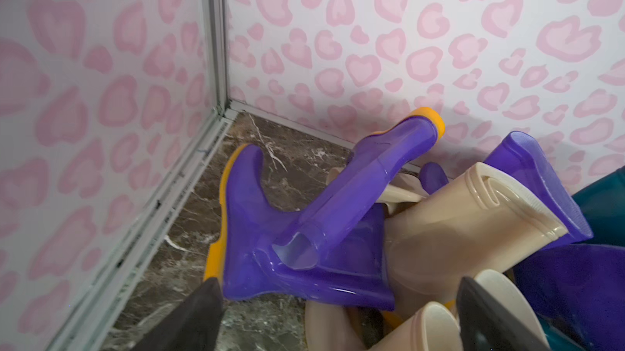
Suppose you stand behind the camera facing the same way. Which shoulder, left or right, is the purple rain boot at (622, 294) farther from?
left
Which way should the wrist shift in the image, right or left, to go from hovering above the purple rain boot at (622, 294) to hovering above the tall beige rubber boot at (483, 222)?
left
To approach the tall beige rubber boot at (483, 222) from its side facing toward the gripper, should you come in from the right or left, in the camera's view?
left
